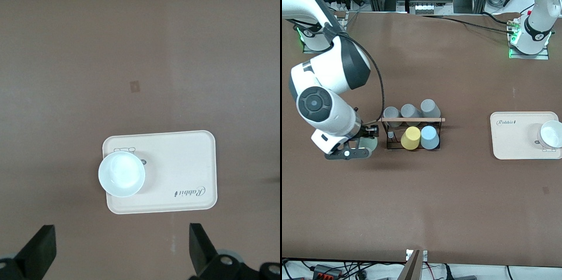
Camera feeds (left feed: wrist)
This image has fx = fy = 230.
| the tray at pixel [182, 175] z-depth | 625 mm. |
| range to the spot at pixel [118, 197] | 633 mm. |
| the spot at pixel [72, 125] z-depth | 622 mm. |
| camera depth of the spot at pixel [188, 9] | 592 mm. |
